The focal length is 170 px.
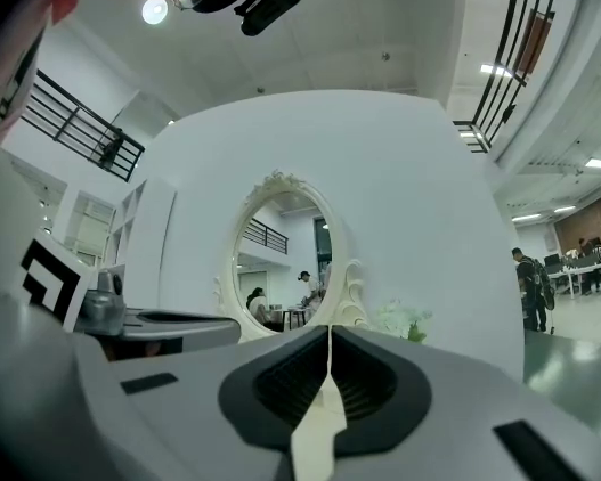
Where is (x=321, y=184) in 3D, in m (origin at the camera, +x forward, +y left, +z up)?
(0.698, -0.083, 0.238)

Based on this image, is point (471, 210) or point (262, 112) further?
point (262, 112)

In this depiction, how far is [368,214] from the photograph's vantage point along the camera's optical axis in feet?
1.92

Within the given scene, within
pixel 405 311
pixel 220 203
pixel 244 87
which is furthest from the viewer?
pixel 244 87

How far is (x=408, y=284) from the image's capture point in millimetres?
471

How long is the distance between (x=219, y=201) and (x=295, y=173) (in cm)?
48.5

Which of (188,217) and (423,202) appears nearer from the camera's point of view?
(423,202)

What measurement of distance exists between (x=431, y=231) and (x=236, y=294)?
796 millimetres

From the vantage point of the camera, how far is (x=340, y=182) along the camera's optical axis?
0.67m

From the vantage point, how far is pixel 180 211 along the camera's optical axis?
109.6cm

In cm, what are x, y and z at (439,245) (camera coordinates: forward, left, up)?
(46.4, -46.4, -1.9)

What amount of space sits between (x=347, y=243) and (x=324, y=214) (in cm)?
13.4

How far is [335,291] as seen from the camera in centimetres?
51.7

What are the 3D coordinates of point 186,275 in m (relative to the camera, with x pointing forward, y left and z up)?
(0.885, 0.636, -0.190)

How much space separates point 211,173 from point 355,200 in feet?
3.15

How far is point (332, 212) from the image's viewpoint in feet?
1.97

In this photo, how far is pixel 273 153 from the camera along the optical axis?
0.87 metres

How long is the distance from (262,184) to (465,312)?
91.9 centimetres

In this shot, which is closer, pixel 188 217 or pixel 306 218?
pixel 306 218

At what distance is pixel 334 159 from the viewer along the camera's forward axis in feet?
2.33

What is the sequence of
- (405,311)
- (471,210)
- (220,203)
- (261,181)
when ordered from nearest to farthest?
(405,311), (471,210), (261,181), (220,203)

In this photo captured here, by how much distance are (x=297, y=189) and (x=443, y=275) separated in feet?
2.06

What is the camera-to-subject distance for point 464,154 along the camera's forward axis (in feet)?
1.63
